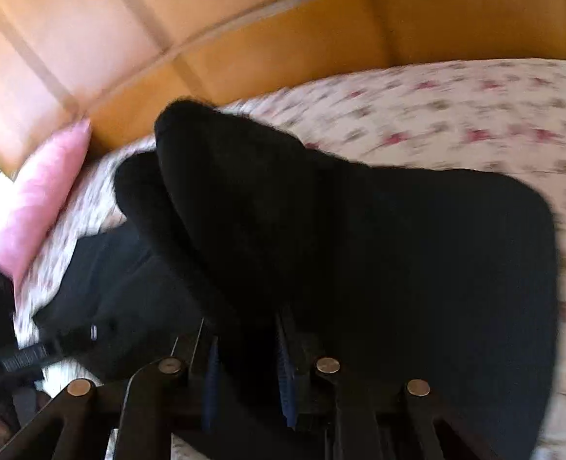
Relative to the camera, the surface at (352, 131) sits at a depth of 0.349 m.
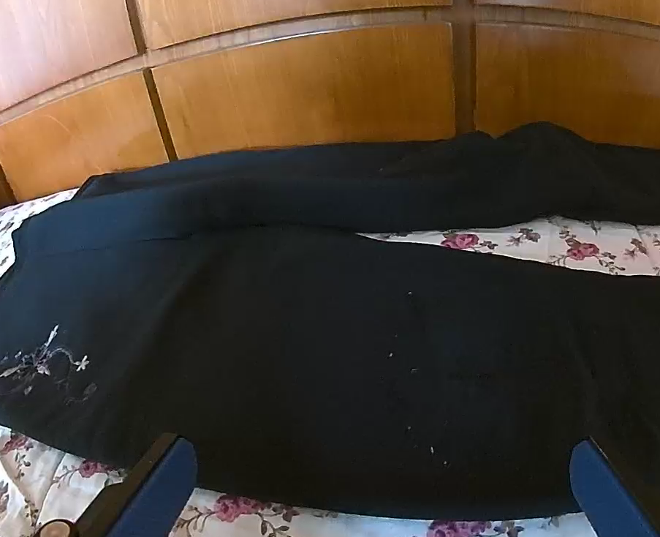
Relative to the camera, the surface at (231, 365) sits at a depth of 0.271 m.
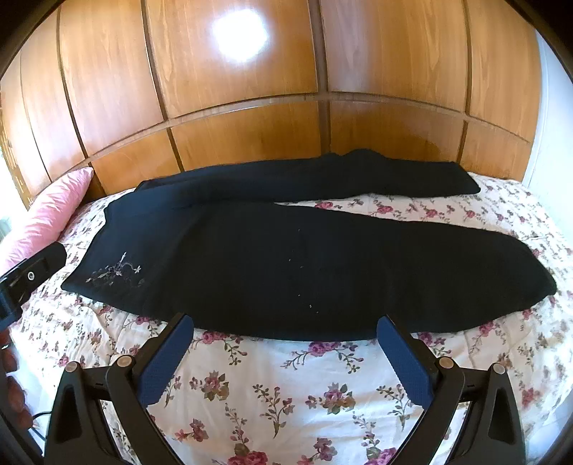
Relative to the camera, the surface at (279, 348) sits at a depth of 0.187 m.
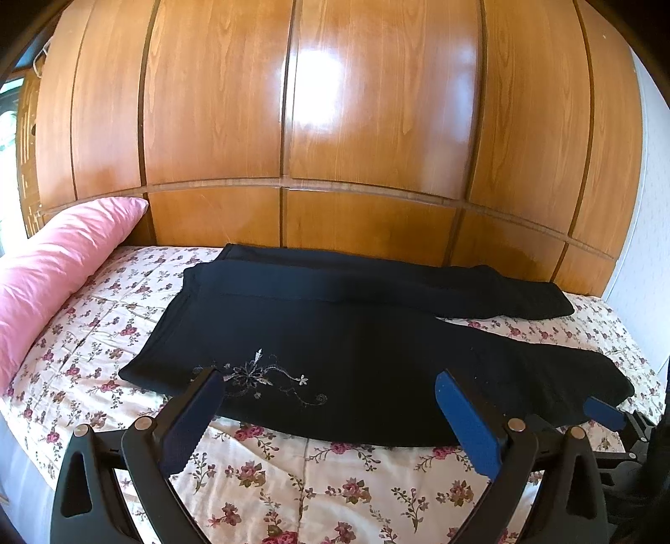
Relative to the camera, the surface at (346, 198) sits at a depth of 0.509 m.
